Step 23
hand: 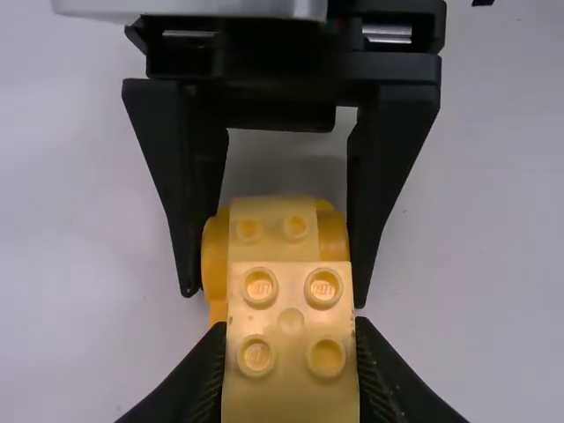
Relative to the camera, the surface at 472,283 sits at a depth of 15.1 centimetres.
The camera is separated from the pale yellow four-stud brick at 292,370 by 8.2 centimetres.
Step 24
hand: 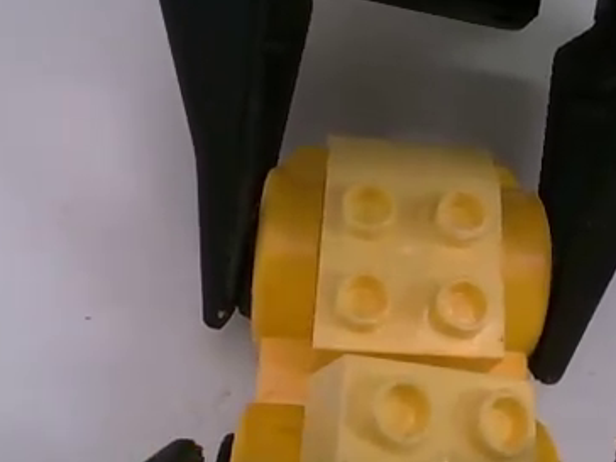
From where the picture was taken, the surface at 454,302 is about 10.9 centimetres away.
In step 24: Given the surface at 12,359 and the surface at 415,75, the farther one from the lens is the surface at 415,75.
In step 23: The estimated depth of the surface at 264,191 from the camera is 17.6 centimetres.
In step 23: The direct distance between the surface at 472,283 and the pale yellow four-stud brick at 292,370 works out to 10.6 centimetres.
